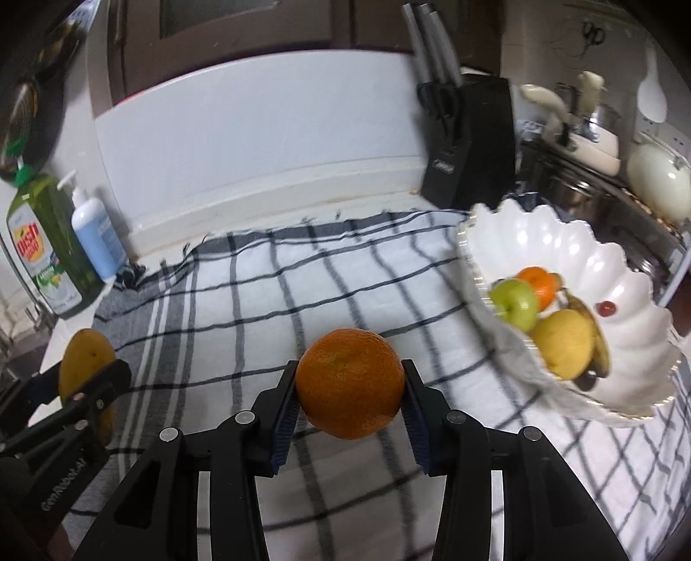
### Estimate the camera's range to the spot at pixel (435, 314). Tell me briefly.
Roughly 235 mm.

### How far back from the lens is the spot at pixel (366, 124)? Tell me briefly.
Estimated at 348 mm.

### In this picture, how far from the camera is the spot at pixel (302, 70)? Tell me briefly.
I'd estimate 261 mm.

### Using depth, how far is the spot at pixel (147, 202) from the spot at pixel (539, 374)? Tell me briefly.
That's roughly 496 mm.

